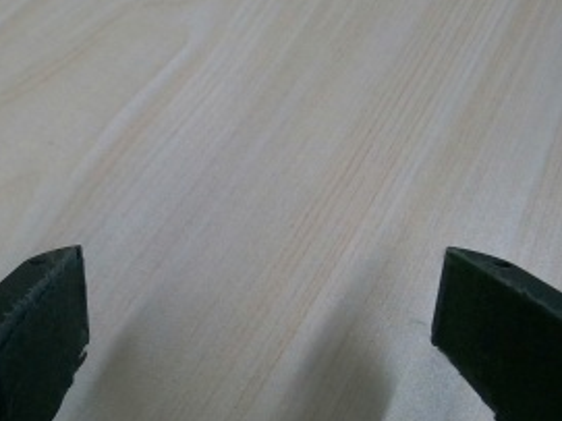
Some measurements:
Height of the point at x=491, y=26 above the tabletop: 0.0 cm
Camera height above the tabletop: 11.7 cm
